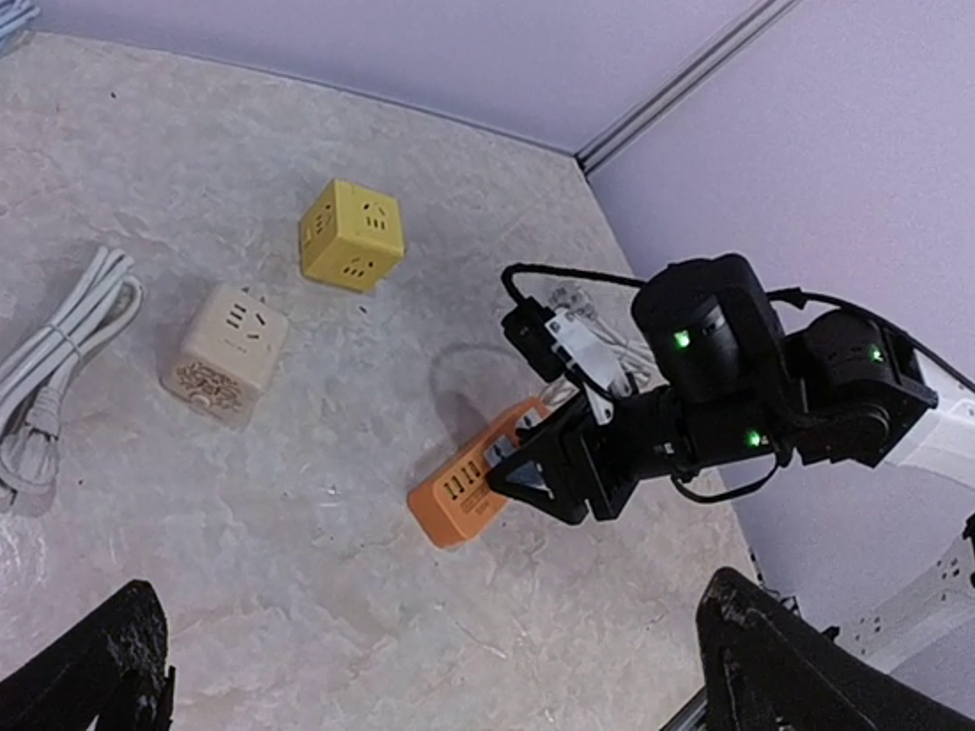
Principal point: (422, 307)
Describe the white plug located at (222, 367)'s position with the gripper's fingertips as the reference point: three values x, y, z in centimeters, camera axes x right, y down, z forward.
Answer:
(-11.4, -1.7, 24.3)
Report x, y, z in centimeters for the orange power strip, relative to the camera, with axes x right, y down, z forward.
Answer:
(2.1, 13.7, 41.8)
